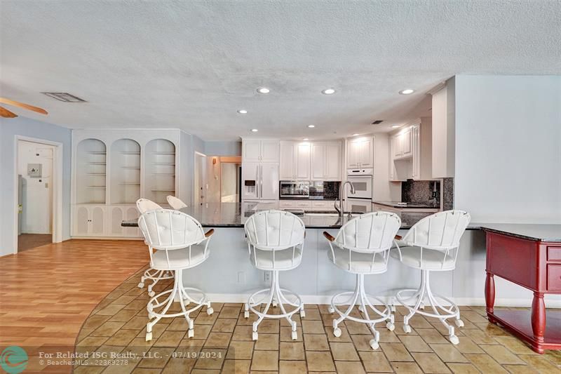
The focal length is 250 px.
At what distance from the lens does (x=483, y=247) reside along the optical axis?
2553 mm

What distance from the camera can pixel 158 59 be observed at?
2191mm

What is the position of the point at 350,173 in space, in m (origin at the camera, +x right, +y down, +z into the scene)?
(1.62, -0.31, 5.82)

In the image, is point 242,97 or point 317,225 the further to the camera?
point 242,97

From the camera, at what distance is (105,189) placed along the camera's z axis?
5492 mm

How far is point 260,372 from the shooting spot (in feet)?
5.42

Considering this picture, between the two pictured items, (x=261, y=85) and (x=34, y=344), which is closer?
(x=34, y=344)

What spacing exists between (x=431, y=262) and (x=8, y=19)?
353 centimetres

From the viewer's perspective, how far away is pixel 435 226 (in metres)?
2.03

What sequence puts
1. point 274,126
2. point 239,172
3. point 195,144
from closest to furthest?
point 274,126 < point 195,144 < point 239,172

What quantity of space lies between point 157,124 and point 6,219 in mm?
2753

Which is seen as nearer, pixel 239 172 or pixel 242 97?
pixel 242 97

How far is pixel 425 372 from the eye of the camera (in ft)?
5.45

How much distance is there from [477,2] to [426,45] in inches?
17.4

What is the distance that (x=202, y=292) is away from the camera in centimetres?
250

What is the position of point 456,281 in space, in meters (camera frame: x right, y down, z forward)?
(1.79, 0.97, 2.58)

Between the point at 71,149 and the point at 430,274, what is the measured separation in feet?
21.6

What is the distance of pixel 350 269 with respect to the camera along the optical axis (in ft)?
6.66

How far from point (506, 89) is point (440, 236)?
1.71 metres

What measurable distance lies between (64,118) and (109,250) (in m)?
2.38

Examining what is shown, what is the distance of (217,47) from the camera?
1984mm

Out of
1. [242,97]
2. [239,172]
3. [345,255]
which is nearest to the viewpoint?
[345,255]

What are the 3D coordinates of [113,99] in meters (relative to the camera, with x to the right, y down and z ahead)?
(-2.15, -1.13, 3.25)
